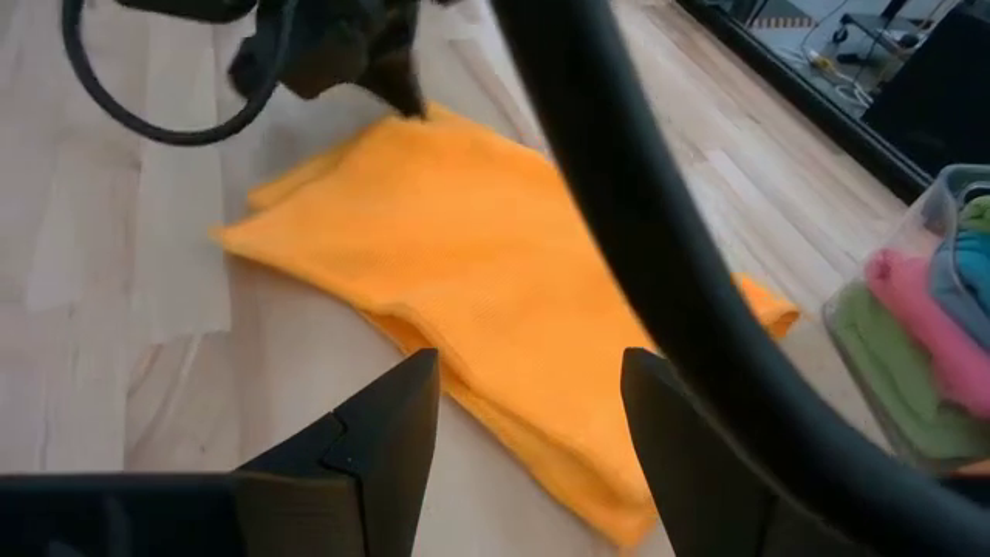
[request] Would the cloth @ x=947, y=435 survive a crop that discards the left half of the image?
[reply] yes
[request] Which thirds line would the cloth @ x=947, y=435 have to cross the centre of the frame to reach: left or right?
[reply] left
